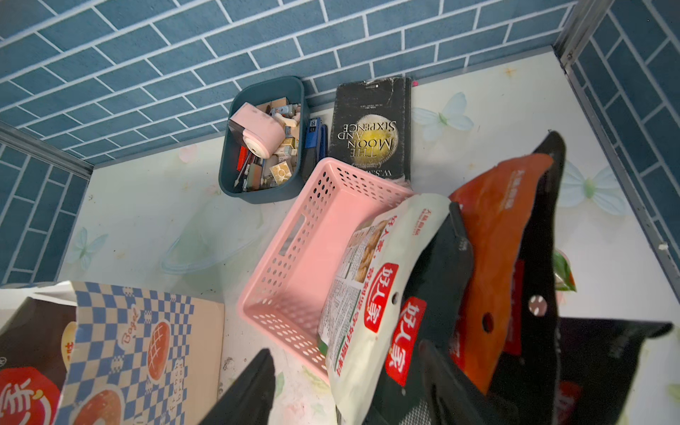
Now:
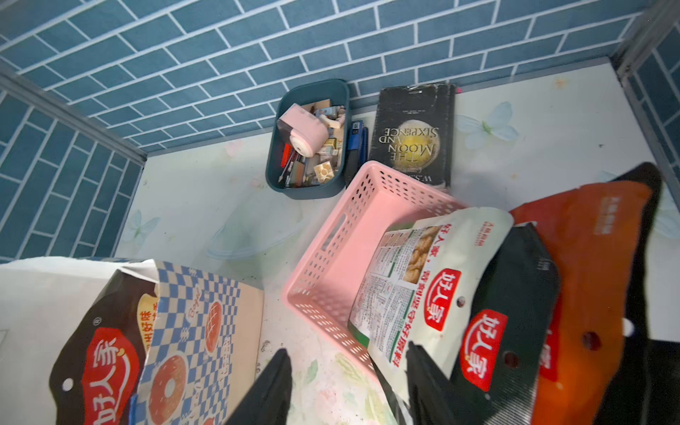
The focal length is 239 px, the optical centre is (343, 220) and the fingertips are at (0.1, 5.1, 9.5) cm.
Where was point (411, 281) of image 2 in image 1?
[360, 280]
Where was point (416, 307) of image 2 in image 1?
[360, 308]
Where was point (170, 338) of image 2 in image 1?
[95, 371]
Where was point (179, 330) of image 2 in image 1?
[108, 361]
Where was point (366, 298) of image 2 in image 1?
[328, 302]
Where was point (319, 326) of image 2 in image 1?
[278, 336]
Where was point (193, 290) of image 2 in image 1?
[128, 312]
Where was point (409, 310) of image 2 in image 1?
[354, 312]
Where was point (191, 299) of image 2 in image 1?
[125, 323]
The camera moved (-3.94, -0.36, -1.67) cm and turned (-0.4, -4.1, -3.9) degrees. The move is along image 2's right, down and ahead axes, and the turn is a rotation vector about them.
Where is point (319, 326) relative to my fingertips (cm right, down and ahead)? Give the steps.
Match in image 1: (278, 336)
Lens distortion: small
Without the rotation = (278, 336) rotated by (0.4, 4.1, 3.9) degrees = (289, 328)
Disparity in x = 289 − 319 = -30 px
Pixels from centre = 289 − 343 = -54 px
Depth = (focal length × move right − pixels from centre × move ahead) / disparity = (239 × (-3.94) − (-54) × (-1.67)) / (-30) = (-941.66 − 90.18) / (-30) = -1031.84 / (-30) = 34.4 cm
Right of the camera ≈ -3.4 cm
Down from the camera ≈ 14.2 cm
Offset = (right, down, depth) − fingertips = (-3.4, 14.2, 34.4) − (0.1, 5.1, 9.5) = (-3.5, 9.1, 24.9) cm
Between the fingers? no
